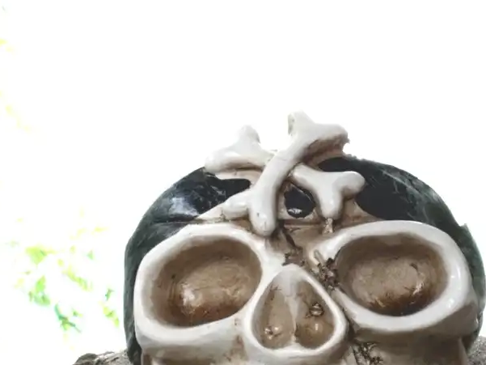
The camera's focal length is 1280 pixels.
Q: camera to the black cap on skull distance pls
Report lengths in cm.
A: 35 centimetres
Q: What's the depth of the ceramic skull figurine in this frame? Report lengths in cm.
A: 33 centimetres
